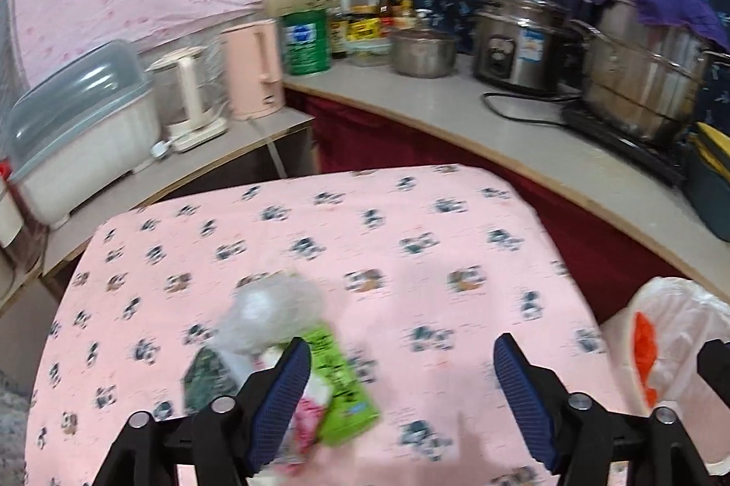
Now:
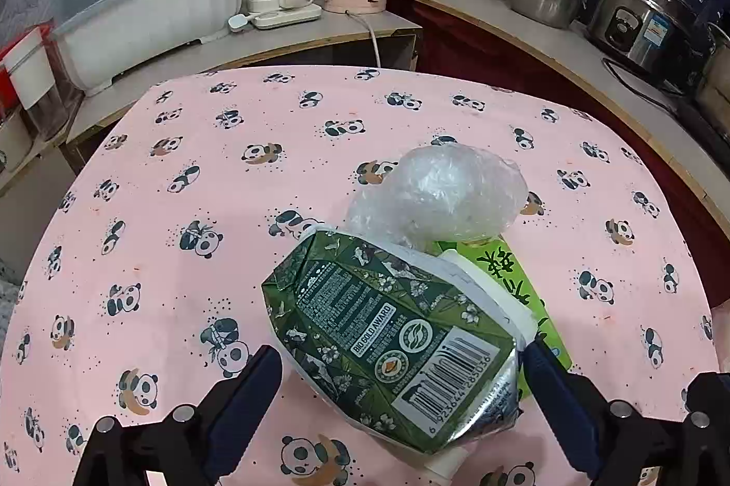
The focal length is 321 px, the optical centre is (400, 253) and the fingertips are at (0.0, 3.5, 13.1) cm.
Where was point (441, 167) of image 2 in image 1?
[257, 297]
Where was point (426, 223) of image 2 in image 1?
[254, 336]
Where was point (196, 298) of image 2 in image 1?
[148, 390]
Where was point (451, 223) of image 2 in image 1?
[269, 332]
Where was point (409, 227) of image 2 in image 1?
[247, 339]
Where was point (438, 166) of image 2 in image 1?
[255, 296]
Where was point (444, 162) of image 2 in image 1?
[260, 292]
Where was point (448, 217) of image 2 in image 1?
[265, 329]
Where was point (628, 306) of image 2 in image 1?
[472, 346]
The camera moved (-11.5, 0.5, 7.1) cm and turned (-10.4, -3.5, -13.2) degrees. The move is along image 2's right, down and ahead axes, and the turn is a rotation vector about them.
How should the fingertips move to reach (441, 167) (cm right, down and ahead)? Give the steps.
In image 1: (257, 297)
Lens distortion: too large to triangulate
Estimated depth ≈ 14.1 cm
Right of the camera ≈ 1.9 cm
Down from the camera ≈ -3.9 cm
From the fingertips = (right, down, depth) − fingertips = (1.9, -3.9, 14.1) − (0.0, 3.5, 13.1) = (1.9, -7.4, 1.0) cm
Between the fingers? no
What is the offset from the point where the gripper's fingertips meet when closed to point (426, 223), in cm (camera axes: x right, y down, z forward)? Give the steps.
In image 1: (254, 336)
Lens distortion: too large to triangulate
Estimated depth ≈ 14.4 cm
Right of the camera = (x − centre x) × depth / focal length = (426 − 400) × 14.4 / 321 = 1.2 cm
Down from the camera = (y − centre y) × depth / focal length = (223 − 253) × 14.4 / 321 = -1.3 cm
From the fingertips = (right, down, depth) − fingertips = (1.2, -1.3, 14.4) − (0.0, 3.5, 13.1) = (1.2, -4.8, 1.3) cm
Between the fingers? no
